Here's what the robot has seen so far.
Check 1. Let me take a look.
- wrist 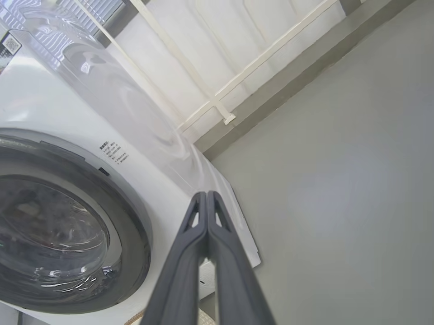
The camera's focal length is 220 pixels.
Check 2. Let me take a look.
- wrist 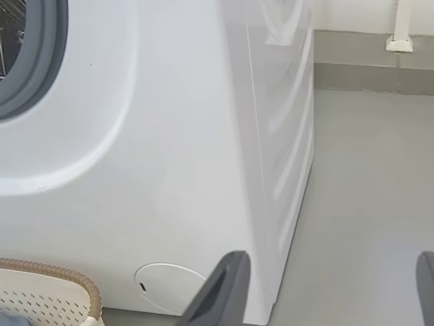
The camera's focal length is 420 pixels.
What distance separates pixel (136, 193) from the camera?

43.5 cm, roughly.

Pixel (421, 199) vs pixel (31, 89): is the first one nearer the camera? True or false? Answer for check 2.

false

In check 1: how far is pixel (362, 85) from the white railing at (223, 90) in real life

Somewhere around 59.2 cm.

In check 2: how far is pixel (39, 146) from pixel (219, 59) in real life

About 22.2 cm.

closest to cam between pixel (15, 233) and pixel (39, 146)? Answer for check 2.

Pixel (39, 146), by the look of it.

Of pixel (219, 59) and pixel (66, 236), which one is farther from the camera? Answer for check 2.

Looks like pixel (66, 236).

